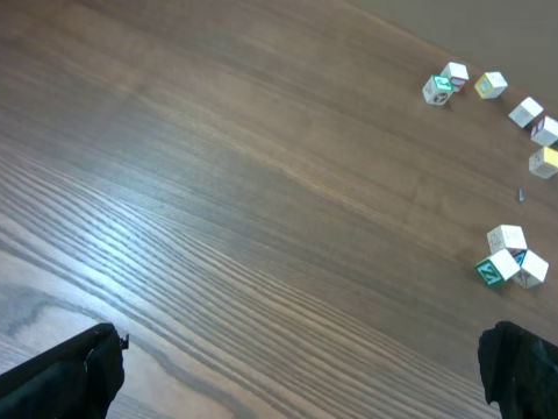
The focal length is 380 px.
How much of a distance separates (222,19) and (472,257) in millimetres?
480

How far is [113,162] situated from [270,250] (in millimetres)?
198

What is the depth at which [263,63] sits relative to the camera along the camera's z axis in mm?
535

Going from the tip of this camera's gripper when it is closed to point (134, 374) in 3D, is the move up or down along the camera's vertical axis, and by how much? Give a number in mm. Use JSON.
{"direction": "down", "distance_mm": 109}

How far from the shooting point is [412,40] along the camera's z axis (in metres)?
0.618

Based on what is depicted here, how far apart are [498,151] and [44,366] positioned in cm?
59.5

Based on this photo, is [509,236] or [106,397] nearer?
[106,397]

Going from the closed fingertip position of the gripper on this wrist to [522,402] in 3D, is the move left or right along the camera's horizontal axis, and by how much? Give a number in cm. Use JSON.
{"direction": "right", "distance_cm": 4.8}

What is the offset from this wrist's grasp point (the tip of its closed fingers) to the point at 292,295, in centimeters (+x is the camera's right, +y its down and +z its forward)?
(0.8, 5.4, 29.3)

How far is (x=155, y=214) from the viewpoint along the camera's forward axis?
406mm

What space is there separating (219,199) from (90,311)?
0.164 meters

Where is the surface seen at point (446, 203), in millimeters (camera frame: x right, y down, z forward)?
(217, -8, 472)

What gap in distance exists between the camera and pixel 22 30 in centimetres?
49.2

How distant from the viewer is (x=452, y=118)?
54.6 centimetres

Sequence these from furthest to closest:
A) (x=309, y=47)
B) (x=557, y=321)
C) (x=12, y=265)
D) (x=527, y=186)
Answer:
(x=309, y=47), (x=527, y=186), (x=557, y=321), (x=12, y=265)

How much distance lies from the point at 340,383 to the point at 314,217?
0.579ft

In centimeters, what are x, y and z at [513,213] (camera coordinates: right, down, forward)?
(31.4, 0.5, 48.1)

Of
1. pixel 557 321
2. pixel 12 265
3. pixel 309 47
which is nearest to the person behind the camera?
pixel 12 265

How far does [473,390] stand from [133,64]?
1.798ft

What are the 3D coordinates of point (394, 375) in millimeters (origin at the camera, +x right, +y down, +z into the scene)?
(115, 165, 365)

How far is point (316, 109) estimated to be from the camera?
0.510 meters

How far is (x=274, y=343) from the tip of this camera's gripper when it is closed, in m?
0.285

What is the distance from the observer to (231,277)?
387 millimetres

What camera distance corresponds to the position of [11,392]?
0.065 m

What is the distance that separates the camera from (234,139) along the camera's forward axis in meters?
0.466

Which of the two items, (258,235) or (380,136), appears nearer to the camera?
(258,235)
